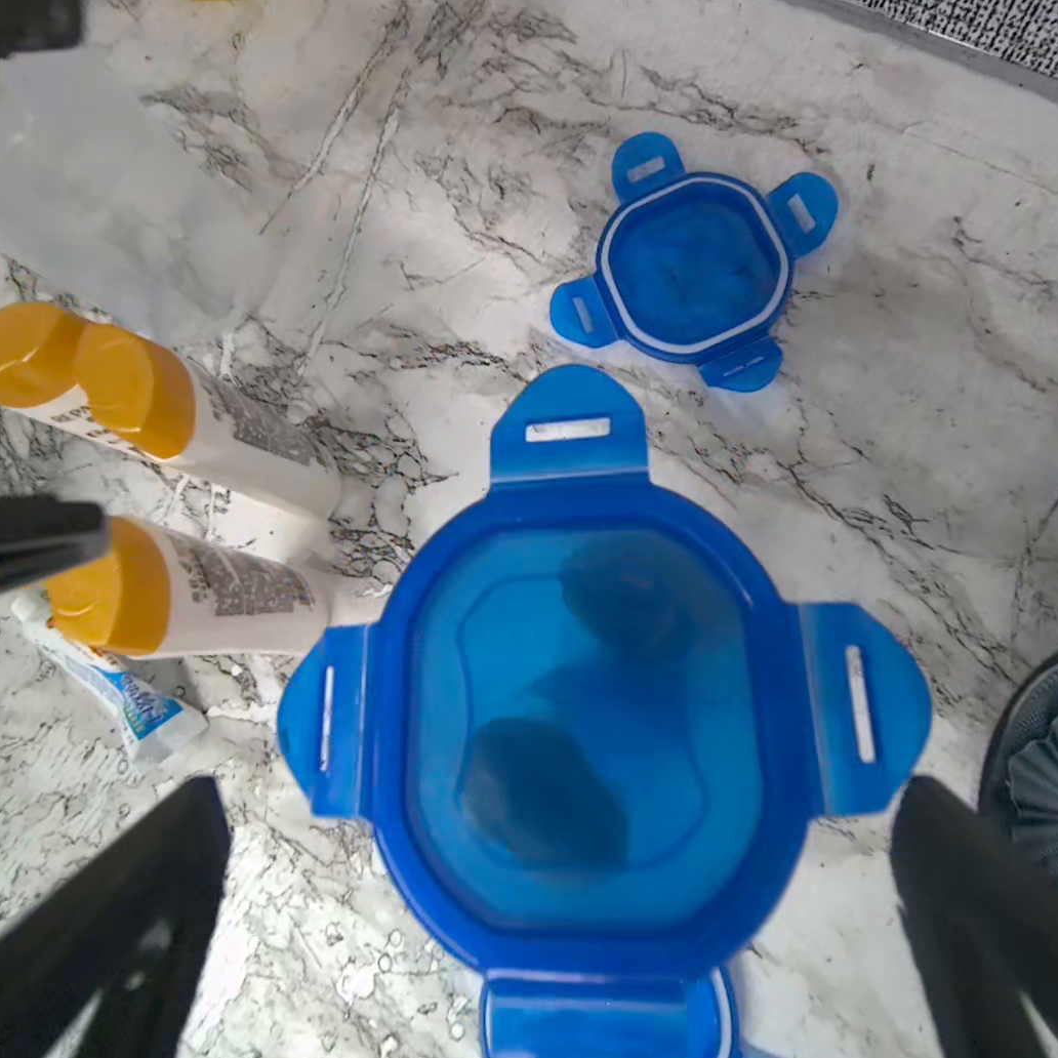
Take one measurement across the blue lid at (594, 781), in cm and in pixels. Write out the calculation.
Real size ≈ 8.3 cm
Endpoints: (442, 947), (774, 586)
Size in pixels = √((774 − 442)² + (947 − 586)²) = 490 px
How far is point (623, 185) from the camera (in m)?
0.325
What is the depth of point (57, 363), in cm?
21.4
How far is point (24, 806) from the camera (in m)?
0.291
